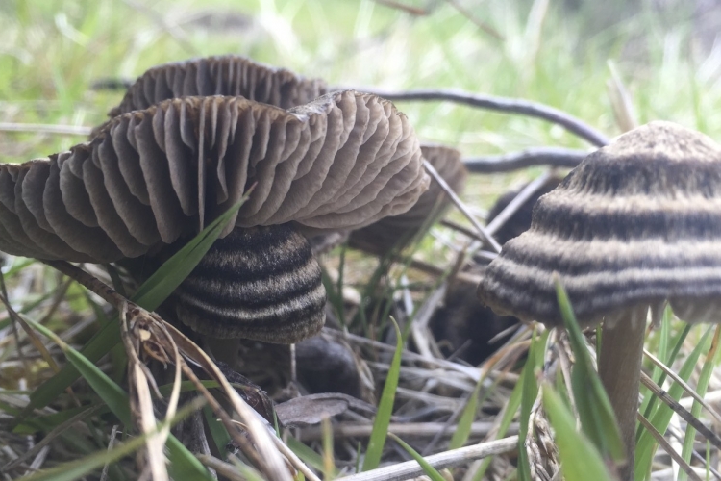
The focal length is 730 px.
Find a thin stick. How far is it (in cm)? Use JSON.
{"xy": [499, 107], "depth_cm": 9.4}
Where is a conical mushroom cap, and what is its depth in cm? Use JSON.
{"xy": [202, 176], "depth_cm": 5.7}
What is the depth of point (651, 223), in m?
0.046
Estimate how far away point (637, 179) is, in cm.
4.8
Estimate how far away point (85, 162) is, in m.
0.053
